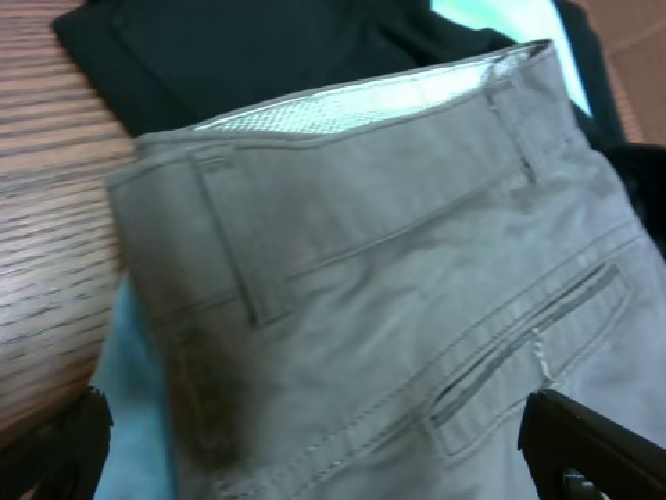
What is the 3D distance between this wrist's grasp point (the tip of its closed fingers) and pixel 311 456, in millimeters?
27

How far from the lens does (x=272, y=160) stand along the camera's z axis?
0.419 feet

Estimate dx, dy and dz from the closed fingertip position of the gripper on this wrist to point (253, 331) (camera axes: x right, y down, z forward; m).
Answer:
(-0.016, -0.014, 0.018)

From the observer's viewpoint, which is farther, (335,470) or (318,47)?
(318,47)

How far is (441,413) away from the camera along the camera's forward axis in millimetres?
138

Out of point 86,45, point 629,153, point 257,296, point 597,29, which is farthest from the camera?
point 597,29

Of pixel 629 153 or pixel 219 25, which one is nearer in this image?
pixel 219 25

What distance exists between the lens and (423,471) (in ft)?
0.431

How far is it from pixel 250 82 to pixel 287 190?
4.6cm

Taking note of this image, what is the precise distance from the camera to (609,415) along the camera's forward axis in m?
0.182

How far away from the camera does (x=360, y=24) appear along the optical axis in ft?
0.565

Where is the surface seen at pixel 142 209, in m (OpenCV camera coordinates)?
(-0.048, -0.010, 0.111)

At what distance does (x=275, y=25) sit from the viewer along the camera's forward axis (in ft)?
0.511

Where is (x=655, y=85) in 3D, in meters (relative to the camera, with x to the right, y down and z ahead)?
(0.215, -0.110, 0.306)

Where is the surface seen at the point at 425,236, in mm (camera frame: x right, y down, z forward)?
(31, -4, 153)

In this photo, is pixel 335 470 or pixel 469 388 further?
pixel 469 388

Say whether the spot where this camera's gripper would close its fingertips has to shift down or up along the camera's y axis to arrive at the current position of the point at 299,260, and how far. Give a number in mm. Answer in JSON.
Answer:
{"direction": "up", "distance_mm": 32}

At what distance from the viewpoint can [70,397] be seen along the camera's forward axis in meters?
0.125

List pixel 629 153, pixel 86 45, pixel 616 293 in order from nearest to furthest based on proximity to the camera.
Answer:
pixel 86 45
pixel 616 293
pixel 629 153

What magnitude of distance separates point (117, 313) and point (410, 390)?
0.295 feet

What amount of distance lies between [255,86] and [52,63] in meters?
0.066

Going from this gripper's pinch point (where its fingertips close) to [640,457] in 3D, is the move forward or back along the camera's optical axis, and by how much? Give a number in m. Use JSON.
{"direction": "back", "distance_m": 0.029}

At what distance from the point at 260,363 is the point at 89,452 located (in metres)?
0.041

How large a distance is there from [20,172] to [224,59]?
72mm

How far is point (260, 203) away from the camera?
0.122m

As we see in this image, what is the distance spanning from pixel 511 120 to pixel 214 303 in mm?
148

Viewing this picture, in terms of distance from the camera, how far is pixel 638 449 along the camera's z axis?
0.068m
